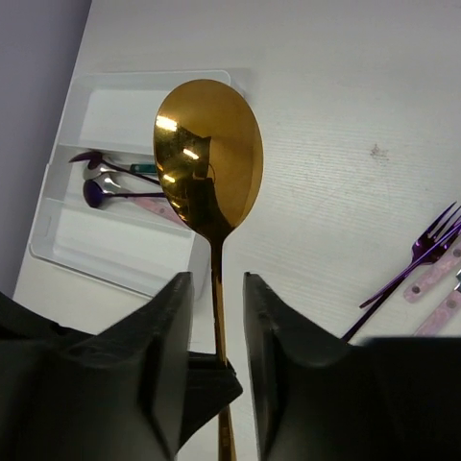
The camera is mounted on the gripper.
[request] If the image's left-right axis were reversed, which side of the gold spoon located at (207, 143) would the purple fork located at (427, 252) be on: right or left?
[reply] Left.
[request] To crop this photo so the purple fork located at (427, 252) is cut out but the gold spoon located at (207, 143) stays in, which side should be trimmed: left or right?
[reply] Right.
